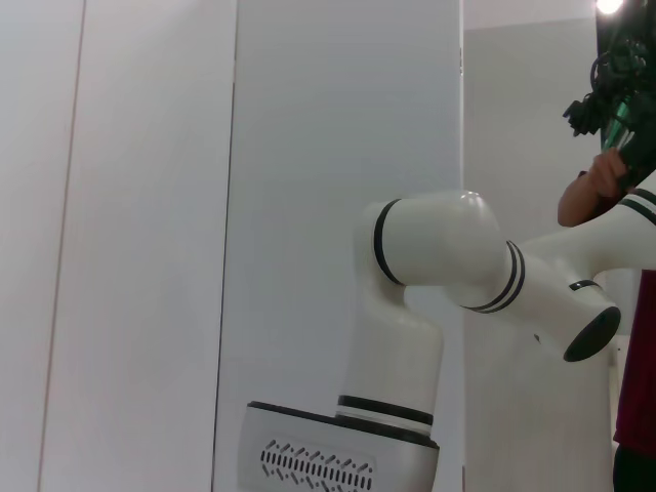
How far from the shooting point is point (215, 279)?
1.002 meters

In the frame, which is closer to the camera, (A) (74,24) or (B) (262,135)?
(A) (74,24)

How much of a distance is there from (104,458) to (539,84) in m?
1.756

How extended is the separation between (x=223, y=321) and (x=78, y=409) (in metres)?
0.349

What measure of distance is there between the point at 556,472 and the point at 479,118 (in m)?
1.077

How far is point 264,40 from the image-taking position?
110.3cm

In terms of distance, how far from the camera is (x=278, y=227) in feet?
3.366

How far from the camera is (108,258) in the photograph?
2.462 ft

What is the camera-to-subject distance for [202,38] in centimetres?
101.6

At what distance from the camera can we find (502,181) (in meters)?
1.961

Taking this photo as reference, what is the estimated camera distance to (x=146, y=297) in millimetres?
820

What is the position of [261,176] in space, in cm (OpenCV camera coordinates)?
(-10.0, -12.1, 105.1)

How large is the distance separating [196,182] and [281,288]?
214mm

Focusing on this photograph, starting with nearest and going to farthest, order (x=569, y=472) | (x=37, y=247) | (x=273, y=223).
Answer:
(x=37, y=247) < (x=273, y=223) < (x=569, y=472)

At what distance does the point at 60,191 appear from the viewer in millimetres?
680

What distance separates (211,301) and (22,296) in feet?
1.282

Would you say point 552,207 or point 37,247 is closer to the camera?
point 37,247

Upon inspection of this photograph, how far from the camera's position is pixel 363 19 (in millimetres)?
1075

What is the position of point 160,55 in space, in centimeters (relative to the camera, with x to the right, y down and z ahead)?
(-22.8, -27.4, 89.1)

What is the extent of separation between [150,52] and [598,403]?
1463 millimetres

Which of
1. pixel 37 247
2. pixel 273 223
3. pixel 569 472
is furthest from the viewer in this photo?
pixel 569 472

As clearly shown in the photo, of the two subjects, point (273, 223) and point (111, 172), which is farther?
point (273, 223)

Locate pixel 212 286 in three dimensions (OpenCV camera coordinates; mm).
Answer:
(-173, 60, 994)
